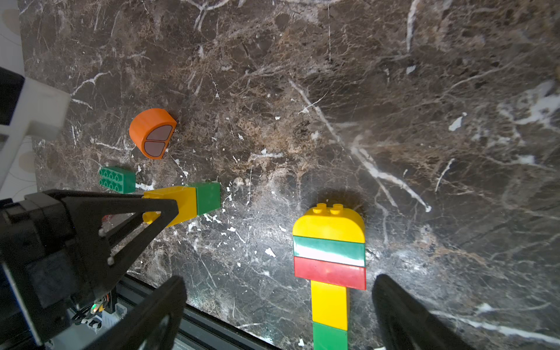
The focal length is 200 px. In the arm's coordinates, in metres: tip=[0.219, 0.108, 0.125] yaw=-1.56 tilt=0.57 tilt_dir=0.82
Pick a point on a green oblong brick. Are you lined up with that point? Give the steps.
Green oblong brick: pixel (347, 253)
Where the gripper would land: (321, 227)
Error right in the picture ~ 0.023 m
Error up in the picture ~ -0.018 m
Picture right, in the arm's axes = (cos(yaw), sin(yaw)) = (cos(-1.56), sin(-1.56)) = (0.011, -1.000)
Picture up, in the arm's axes = (-sin(yaw), cos(yaw)) = (1.000, 0.011)
Move = error right * picture right + error up * picture up = 0.023 * (0.011, -1.000) + (-0.018) * (1.000, 0.011) = (-0.018, -0.023) m
New position = tip + move = (0.219, 0.108) + (-0.018, -0.023) = (0.201, 0.085) m
Distance to move = sqrt((-0.018)**2 + (-0.023)**2) = 0.029 m
Lined up (within 0.02 m)? 0.029 >= 0.02, so no
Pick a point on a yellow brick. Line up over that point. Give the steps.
Yellow brick: pixel (329, 295)
Where the gripper would land: (321, 227)
Error right in the picture ~ 0.009 m
Error up in the picture ~ -0.059 m
Picture right, in the arm's axes = (cos(yaw), sin(yaw)) = (cos(-1.56), sin(-1.56)) = (0.011, -1.000)
Picture up, in the arm's axes = (-sin(yaw), cos(yaw)) = (1.000, 0.011)
Move = error right * picture right + error up * picture up = 0.009 * (0.011, -1.000) + (-0.059) * (1.000, 0.011) = (-0.059, -0.010) m
New position = tip + move = (0.219, 0.108) + (-0.059, -0.010) = (0.160, 0.098) m
Distance to move = sqrt((-0.059)**2 + (-0.010)**2) = 0.060 m
Lined up before the move (within 0.02 m)? 0.060 >= 0.02, so no
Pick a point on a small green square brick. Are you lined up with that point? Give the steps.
Small green square brick: pixel (329, 337)
Where the gripper would land: (321, 227)
Error right in the picture ~ 0.010 m
Error up in the picture ~ -0.096 m
Picture right, in the arm's axes = (cos(yaw), sin(yaw)) = (cos(-1.56), sin(-1.56)) = (0.011, -1.000)
Picture up, in the arm's axes = (-sin(yaw), cos(yaw)) = (1.000, 0.011)
Move = error right * picture right + error up * picture up = 0.010 * (0.011, -1.000) + (-0.096) * (1.000, 0.011) = (-0.096, -0.011) m
New position = tip + move = (0.219, 0.108) + (-0.096, -0.011) = (0.123, 0.097) m
Distance to move = sqrt((-0.096)**2 + (-0.011)**2) = 0.097 m
Lined up (within 0.02 m)? 0.097 >= 0.02, so no
